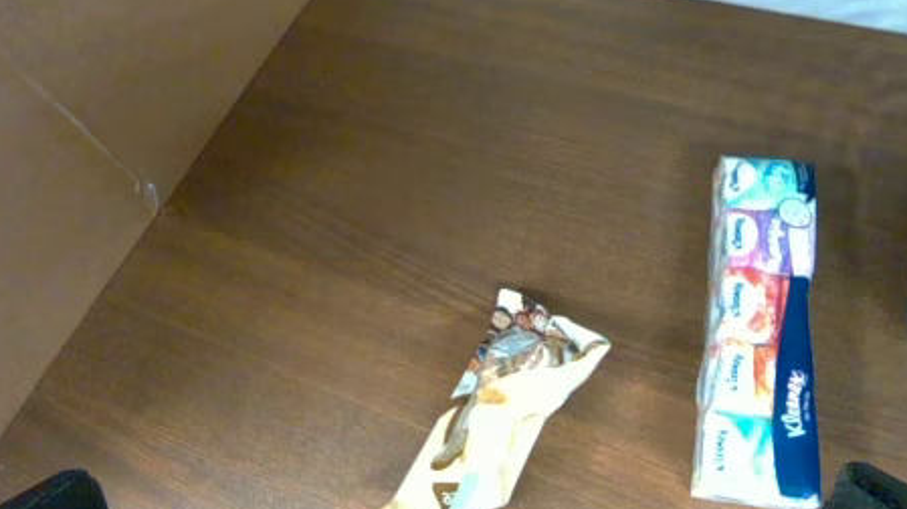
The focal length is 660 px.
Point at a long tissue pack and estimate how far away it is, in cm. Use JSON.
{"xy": [758, 423], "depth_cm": 43.5}
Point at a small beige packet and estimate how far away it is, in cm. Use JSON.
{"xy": [538, 356], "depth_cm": 48.0}
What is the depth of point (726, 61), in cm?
64.8
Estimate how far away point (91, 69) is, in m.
0.56
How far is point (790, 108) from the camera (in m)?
0.61
